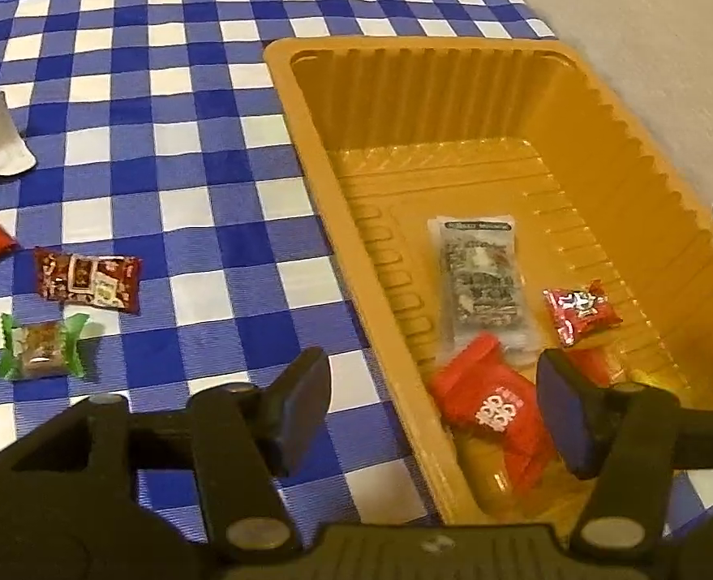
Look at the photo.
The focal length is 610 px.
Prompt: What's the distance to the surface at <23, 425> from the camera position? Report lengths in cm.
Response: 23.0 cm.

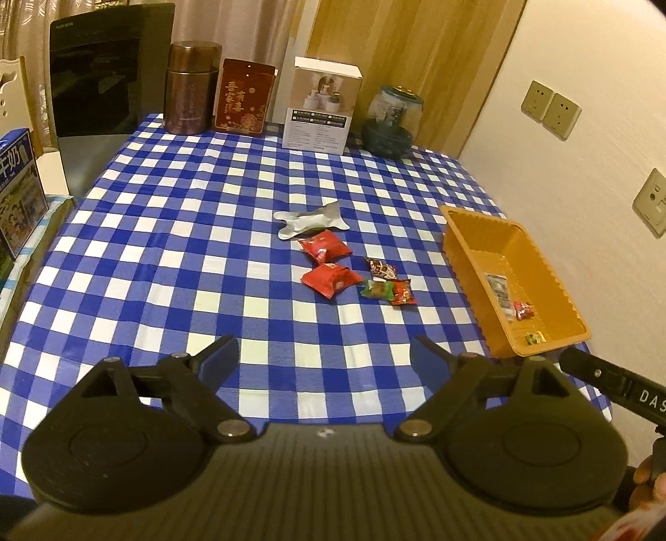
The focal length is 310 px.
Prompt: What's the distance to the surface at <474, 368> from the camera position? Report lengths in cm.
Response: 8.6 cm.

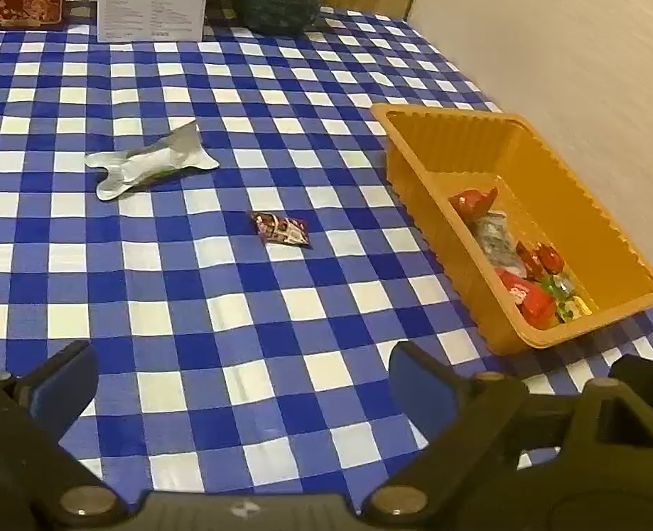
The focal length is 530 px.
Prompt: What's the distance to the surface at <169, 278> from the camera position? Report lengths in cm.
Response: 36.4 cm.

